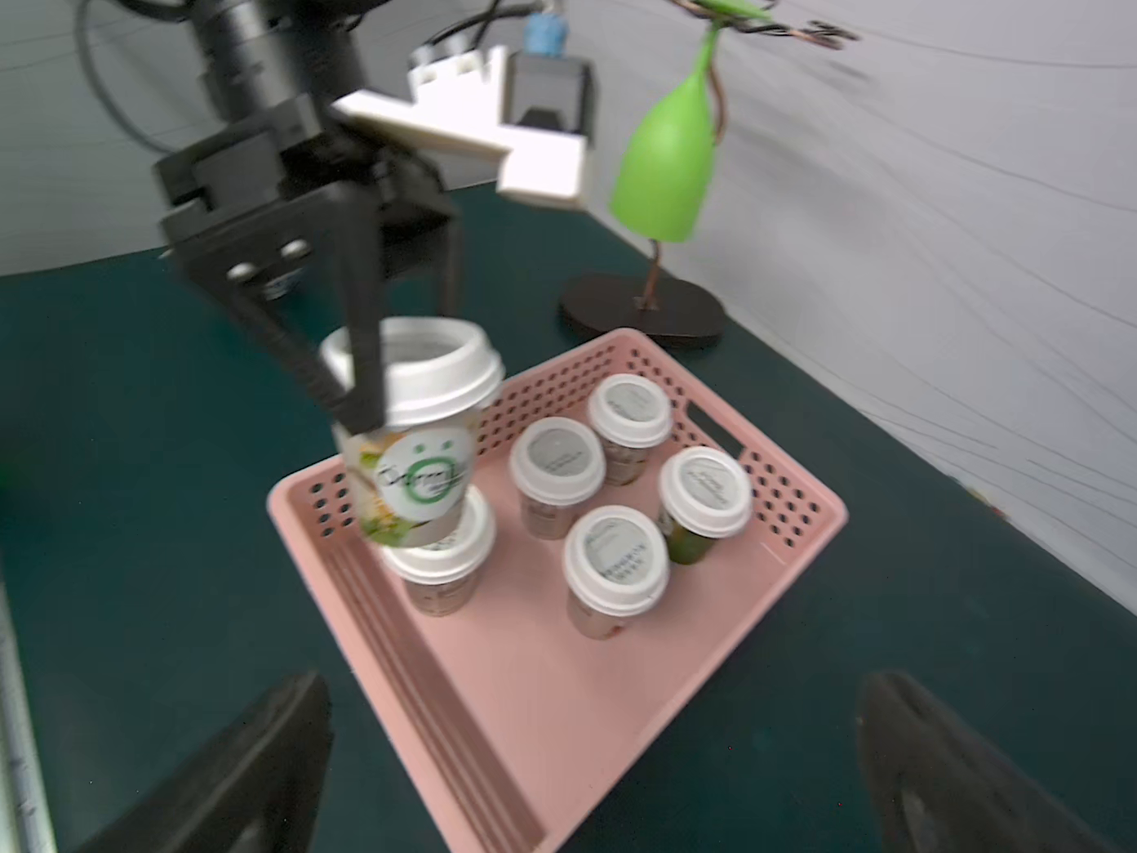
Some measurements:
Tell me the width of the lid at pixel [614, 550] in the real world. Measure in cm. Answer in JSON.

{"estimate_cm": 7.2}

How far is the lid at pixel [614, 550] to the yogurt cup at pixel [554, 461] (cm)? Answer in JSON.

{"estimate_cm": 8.0}

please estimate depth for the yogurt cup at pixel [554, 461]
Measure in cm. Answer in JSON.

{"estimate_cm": 42.2}

